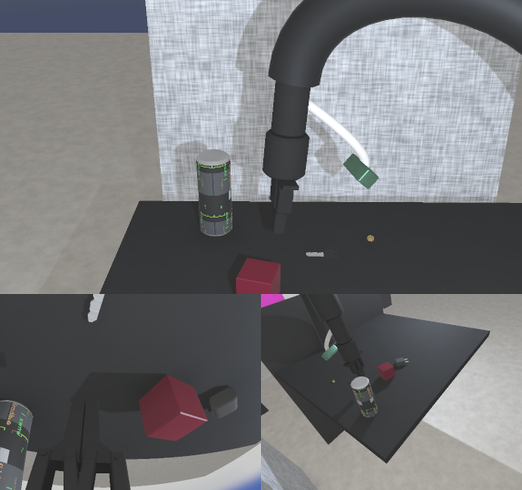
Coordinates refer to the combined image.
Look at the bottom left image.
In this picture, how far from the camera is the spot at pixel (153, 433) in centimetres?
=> 18.4 cm.
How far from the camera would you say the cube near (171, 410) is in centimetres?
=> 17.0 cm.
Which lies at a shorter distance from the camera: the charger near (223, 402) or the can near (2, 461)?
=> The can.
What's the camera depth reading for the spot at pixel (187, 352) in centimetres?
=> 17.1 cm.
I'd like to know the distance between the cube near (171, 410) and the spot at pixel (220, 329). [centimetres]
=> 8.8 cm.
